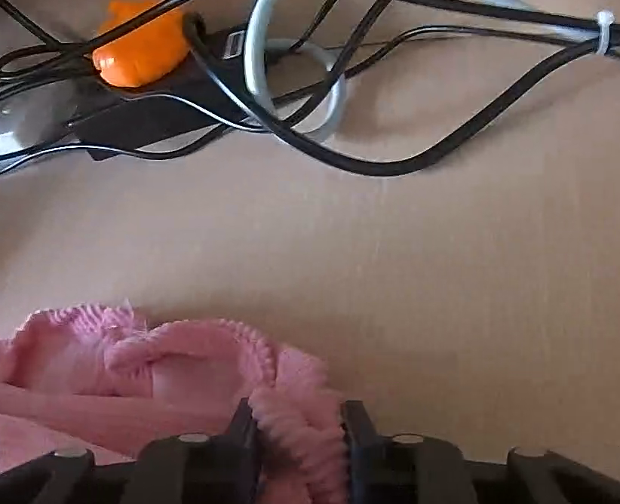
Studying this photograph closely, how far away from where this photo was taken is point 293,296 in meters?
0.19

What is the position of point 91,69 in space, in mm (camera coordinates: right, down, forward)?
(-114, -98, 273)

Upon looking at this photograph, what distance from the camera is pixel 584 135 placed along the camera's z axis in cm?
19.3

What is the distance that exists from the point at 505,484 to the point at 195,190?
0.598ft

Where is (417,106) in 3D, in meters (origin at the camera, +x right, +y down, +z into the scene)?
(0.045, -0.061, 0.228)

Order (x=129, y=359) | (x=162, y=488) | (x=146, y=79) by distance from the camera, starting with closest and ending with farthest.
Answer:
(x=162, y=488), (x=129, y=359), (x=146, y=79)

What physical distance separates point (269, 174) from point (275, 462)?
0.14 meters

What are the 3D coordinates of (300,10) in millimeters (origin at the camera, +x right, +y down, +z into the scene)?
(-4, -117, 258)

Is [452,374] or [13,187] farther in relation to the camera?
[13,187]

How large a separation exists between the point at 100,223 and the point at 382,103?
13.3 centimetres

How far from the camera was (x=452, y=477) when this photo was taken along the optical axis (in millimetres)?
81

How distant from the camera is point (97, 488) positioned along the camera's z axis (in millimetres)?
80

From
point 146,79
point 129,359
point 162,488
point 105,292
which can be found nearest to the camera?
point 162,488

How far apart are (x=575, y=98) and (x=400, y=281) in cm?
11.0

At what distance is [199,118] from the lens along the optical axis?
0.846 feet

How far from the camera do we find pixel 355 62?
0.857 feet

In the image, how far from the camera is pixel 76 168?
278mm

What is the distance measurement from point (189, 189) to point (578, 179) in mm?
154

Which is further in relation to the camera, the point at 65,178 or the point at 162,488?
the point at 65,178

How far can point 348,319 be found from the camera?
0.17 metres

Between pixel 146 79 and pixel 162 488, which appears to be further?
pixel 146 79

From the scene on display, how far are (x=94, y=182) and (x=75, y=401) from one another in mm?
143

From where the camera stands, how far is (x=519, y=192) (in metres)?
0.19
